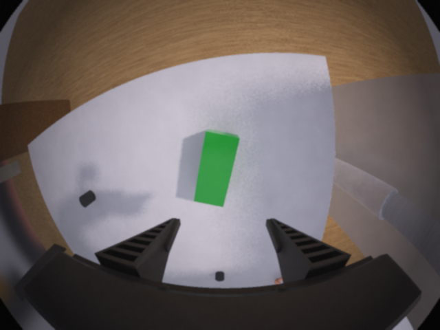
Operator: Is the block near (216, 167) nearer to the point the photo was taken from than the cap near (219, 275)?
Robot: Yes.
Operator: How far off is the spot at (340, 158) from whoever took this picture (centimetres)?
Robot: Approximately 56.9 centimetres.
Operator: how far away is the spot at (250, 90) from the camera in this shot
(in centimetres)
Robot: Approximately 20.0 centimetres.
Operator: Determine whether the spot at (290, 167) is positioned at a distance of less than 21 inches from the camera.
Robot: Yes.
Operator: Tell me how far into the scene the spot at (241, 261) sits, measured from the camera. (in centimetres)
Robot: Approximately 29.2 centimetres.
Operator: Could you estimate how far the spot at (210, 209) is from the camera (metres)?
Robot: Approximately 0.255 metres.
